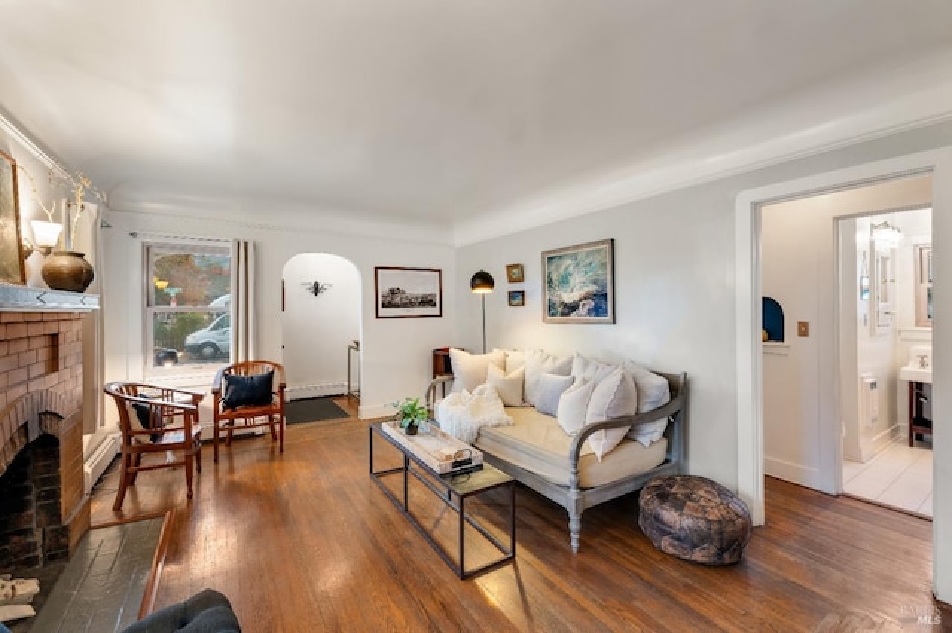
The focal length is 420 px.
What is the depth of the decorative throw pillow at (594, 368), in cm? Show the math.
Edge pixels: (573, 356), (615, 369)
True size: about 34.4 cm
Size in pixels = sqrt((615 - 573)^2 + (369 - 356)^2) = 44 px
Distance = focal length * true size / size in pixels = 420 * 34.4 / 44 = 328.4 cm
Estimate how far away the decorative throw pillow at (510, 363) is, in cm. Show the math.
Edge pixels: (498, 365), (524, 365)
True size: about 25.3 cm
Size in pixels = 524 - 498 = 26 px
Distance = focal length * true size / size in pixels = 420 * 25.3 / 26 = 408.7 cm
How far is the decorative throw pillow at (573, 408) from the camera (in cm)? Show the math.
Edge pixels: (584, 382), (570, 435)
True size: about 39.2 cm
Size in pixels = sqrt((584 - 570)^2 + (435 - 382)^2) = 55 px
Distance = focal length * true size / size in pixels = 420 * 39.2 / 55 = 299.3 cm
